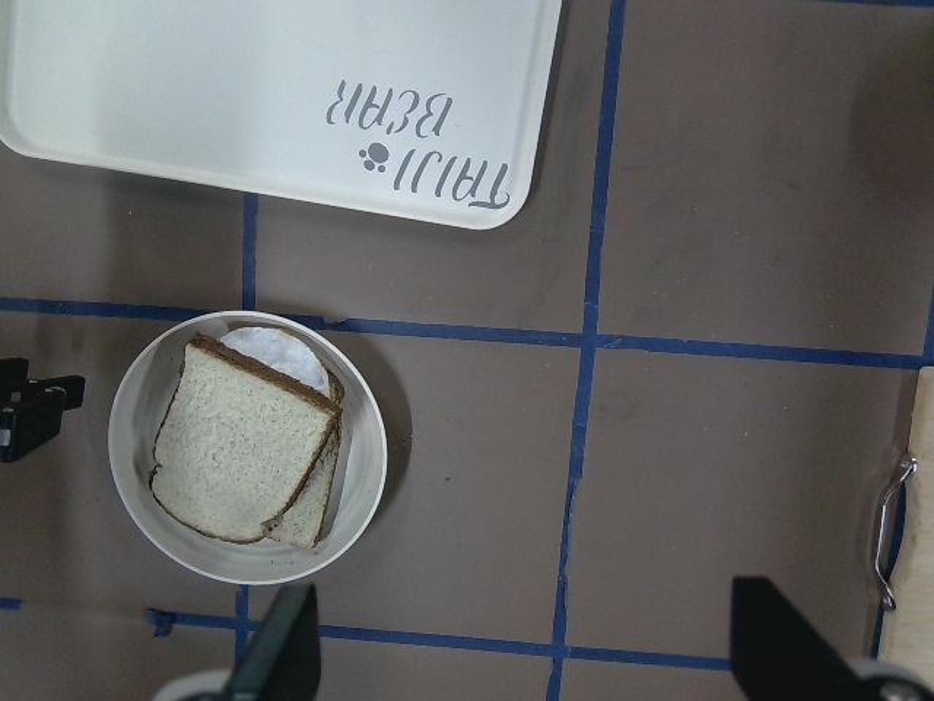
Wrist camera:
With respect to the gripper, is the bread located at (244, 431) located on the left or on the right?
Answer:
left
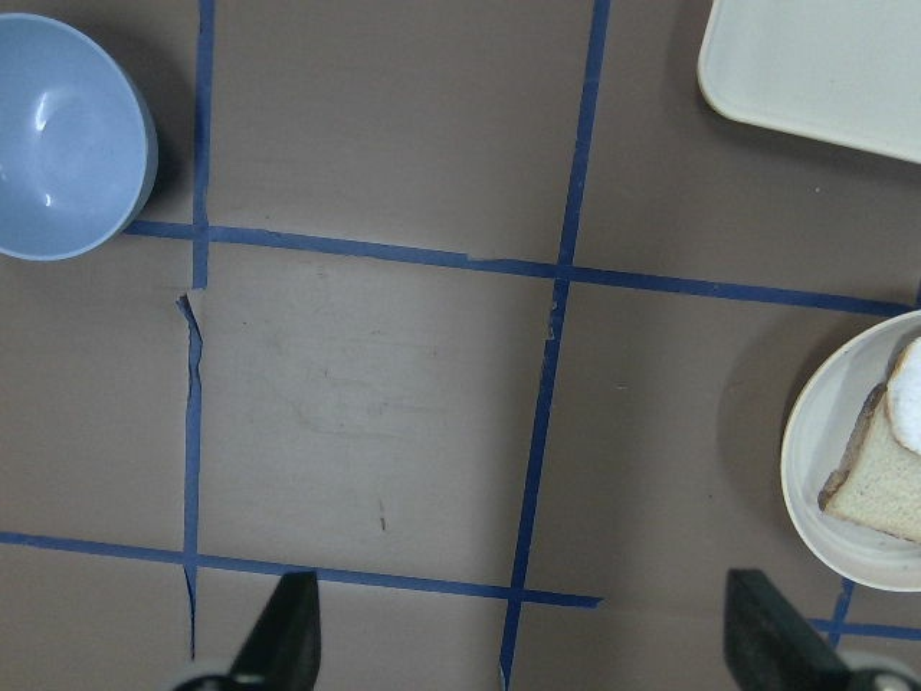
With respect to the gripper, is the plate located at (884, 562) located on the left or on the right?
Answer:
right
